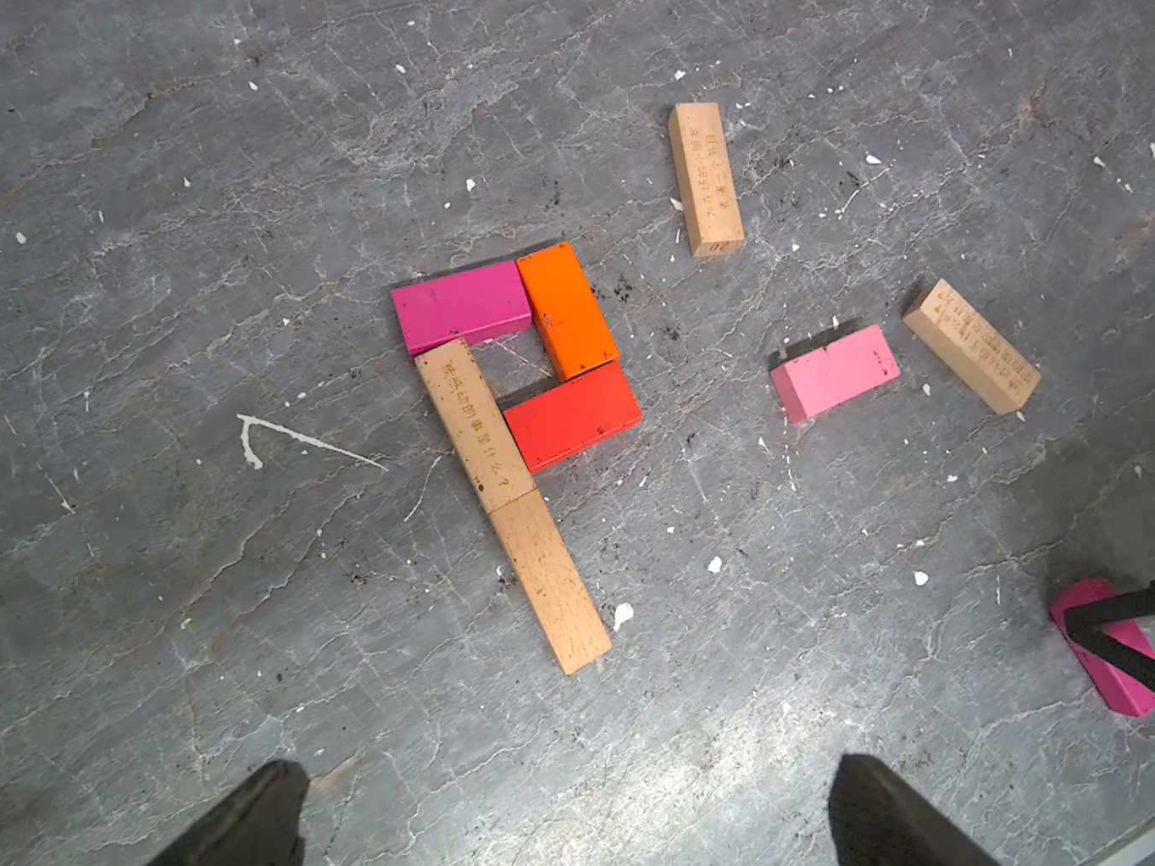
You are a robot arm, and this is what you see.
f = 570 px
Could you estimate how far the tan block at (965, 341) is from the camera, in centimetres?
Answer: About 30.6 cm from the camera.
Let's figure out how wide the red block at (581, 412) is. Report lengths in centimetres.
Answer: 2.9 cm
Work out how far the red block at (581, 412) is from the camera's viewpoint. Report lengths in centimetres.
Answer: It's 26.6 cm away.
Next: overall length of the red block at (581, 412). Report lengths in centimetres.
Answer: About 5.9 cm.
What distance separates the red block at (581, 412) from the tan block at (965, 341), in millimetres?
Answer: Close to 215 mm.
